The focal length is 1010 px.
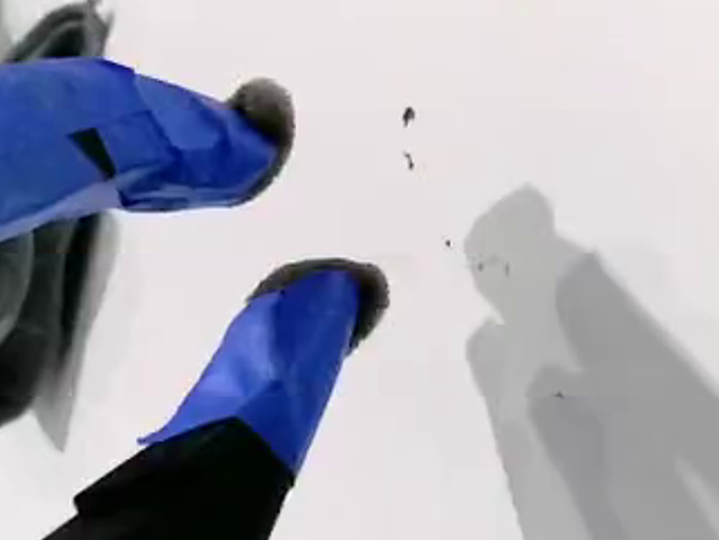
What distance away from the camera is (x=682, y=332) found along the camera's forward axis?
0.128 m

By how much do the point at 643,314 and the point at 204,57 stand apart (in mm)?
189

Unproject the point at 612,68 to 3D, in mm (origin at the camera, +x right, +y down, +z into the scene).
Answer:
(37, -29, 143)

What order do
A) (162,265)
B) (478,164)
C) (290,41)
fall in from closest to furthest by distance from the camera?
(478,164) < (290,41) < (162,265)

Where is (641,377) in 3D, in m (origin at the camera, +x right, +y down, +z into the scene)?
(0.037, 0.014, 0.134)

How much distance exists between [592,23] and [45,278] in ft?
0.856

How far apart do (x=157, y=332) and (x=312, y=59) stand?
0.106m

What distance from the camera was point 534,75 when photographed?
0.158 metres

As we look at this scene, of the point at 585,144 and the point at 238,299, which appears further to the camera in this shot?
the point at 238,299

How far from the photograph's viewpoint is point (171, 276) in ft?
0.964

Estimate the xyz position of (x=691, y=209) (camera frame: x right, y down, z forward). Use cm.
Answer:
(4.3, -0.8, 12.9)

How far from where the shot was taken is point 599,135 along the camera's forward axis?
5.69 inches

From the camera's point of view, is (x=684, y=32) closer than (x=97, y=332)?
Yes

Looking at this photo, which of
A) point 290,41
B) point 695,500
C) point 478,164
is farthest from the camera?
point 290,41

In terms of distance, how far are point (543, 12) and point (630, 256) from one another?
0.045 meters

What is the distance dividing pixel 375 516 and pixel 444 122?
0.236 ft

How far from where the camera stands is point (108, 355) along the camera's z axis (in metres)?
0.334

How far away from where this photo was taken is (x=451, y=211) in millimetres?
175

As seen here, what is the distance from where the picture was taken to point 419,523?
175 mm

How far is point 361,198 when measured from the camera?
0.202m

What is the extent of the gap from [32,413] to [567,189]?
1.018 ft

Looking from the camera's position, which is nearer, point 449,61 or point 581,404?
point 581,404

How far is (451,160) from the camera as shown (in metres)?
0.176
